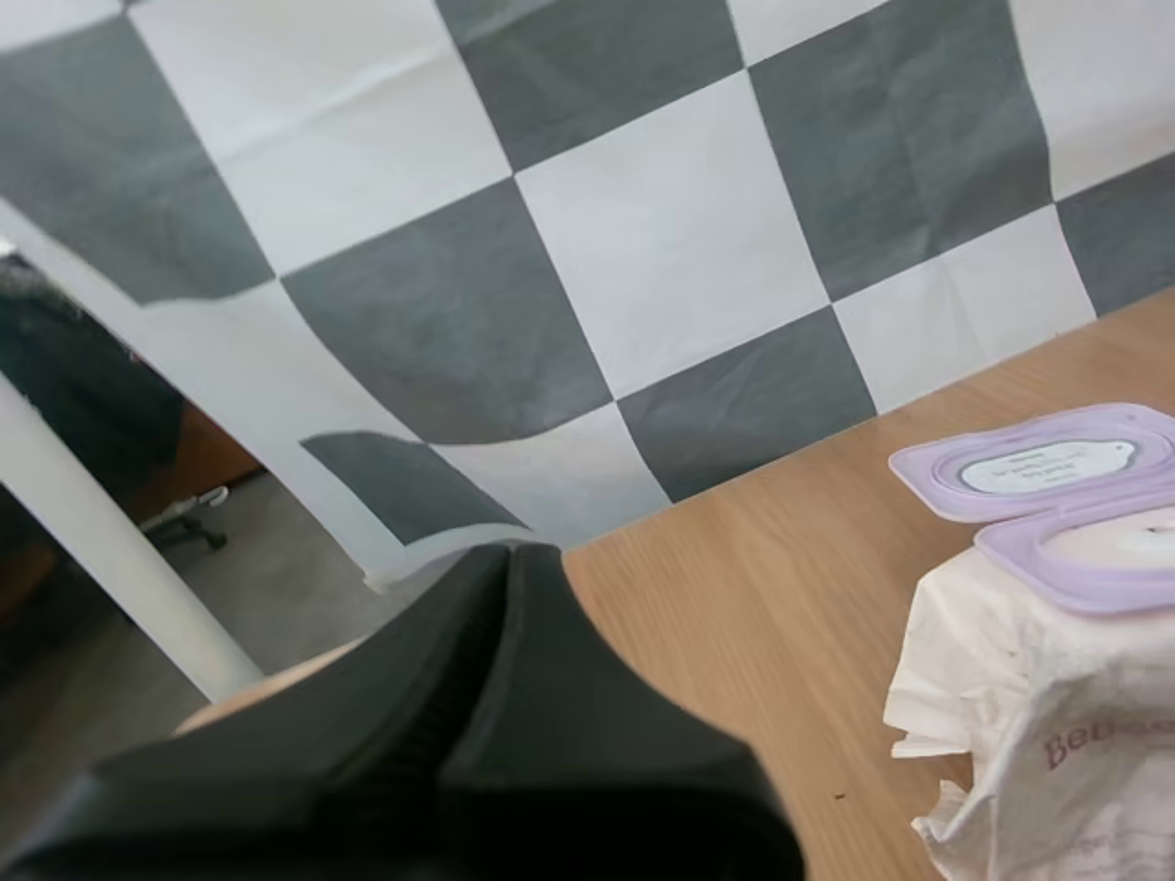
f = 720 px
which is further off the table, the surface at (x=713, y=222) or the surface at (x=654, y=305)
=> The surface at (x=713, y=222)
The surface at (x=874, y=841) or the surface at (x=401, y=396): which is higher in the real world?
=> The surface at (x=401, y=396)
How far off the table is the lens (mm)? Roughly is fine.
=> 262 mm
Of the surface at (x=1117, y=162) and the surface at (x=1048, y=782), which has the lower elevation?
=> The surface at (x=1048, y=782)
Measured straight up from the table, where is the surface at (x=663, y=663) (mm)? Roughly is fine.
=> 0 mm
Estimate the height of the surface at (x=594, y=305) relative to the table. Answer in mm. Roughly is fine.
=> 135 mm
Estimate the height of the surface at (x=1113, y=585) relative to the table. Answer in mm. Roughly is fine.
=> 82 mm
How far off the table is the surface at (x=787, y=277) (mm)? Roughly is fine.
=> 101 mm
